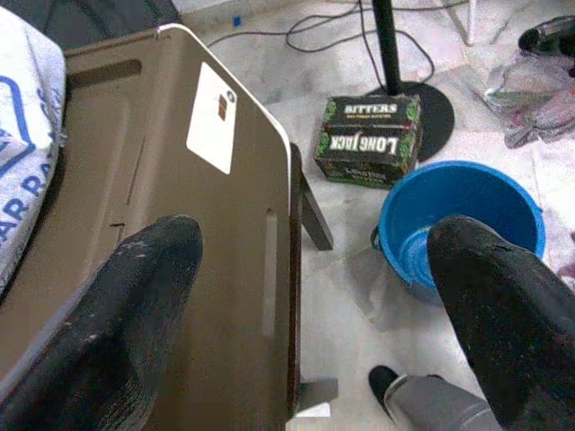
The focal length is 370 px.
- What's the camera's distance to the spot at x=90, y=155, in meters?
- 0.300 meters
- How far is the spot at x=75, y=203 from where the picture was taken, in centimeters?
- 28.3 centimeters
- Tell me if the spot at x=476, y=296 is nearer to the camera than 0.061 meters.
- no
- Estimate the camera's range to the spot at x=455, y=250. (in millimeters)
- 88 millimeters
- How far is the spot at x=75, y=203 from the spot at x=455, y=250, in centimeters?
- 28.5 centimeters
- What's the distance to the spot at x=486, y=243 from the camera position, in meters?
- 0.081 meters
